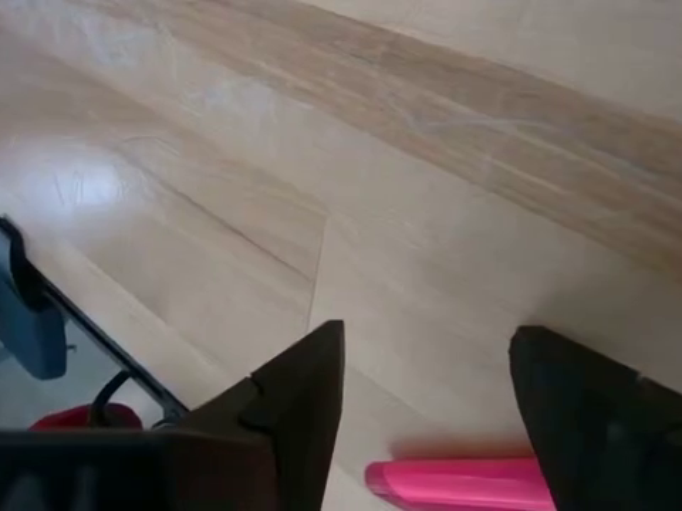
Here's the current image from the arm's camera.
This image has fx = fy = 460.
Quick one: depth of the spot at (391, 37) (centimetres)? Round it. 8 centimetres
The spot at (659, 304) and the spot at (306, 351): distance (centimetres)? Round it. 6 centimetres
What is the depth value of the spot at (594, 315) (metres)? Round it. 0.08 metres
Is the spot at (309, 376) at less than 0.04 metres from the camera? no
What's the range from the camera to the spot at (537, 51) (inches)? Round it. 3 inches
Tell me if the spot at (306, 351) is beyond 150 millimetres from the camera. no
